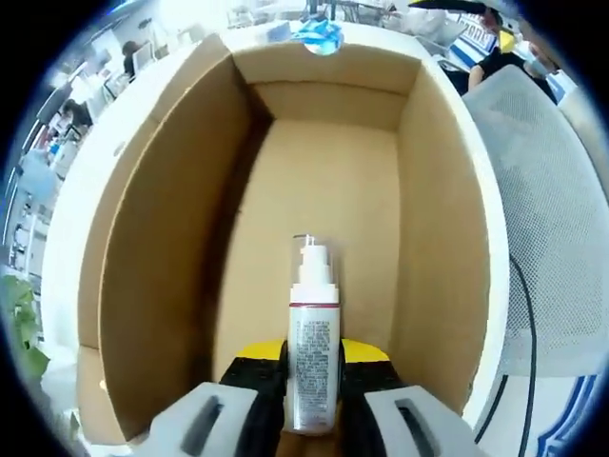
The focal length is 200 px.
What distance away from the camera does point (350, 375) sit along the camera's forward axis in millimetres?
70

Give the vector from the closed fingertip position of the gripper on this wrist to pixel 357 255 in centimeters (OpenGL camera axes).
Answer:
(3.4, 4.5, -1.7)

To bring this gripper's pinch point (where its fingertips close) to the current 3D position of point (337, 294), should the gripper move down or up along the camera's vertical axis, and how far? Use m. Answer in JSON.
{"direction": "up", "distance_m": 0.025}

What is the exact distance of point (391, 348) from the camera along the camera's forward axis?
122 mm

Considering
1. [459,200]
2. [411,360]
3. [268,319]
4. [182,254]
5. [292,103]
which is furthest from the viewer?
[292,103]

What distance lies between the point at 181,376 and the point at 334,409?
4.36 inches

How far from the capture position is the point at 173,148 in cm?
8.7

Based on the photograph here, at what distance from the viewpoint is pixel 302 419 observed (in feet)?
0.265

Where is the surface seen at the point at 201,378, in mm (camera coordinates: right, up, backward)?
(-92, -107, -119)

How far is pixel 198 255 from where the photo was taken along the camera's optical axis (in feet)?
0.421

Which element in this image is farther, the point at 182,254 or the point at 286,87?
the point at 286,87

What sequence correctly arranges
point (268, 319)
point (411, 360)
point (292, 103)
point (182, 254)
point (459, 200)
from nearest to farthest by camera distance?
point (459, 200)
point (411, 360)
point (182, 254)
point (268, 319)
point (292, 103)

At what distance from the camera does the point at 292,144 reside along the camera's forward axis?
0.167 metres

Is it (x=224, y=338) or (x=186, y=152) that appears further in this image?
(x=224, y=338)

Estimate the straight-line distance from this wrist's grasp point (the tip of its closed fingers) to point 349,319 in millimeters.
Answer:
28

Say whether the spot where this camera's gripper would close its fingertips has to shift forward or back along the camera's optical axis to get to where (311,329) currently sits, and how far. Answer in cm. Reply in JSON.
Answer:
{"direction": "back", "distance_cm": 2.7}

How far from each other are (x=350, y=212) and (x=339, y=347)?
0.315 feet

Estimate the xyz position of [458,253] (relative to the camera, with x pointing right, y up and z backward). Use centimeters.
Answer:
(6.0, -0.2, -6.7)

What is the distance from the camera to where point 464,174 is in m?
0.063

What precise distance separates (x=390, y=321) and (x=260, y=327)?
93mm

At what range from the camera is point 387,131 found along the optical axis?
0.170 m

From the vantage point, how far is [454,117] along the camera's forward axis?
0.209ft

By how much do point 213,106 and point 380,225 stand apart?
0.518 ft

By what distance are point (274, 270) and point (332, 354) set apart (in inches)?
2.82

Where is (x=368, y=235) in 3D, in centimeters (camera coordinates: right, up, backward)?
(4.0, 0.9, -14.4)

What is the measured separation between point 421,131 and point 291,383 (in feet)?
0.572

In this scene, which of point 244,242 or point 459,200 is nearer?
point 459,200
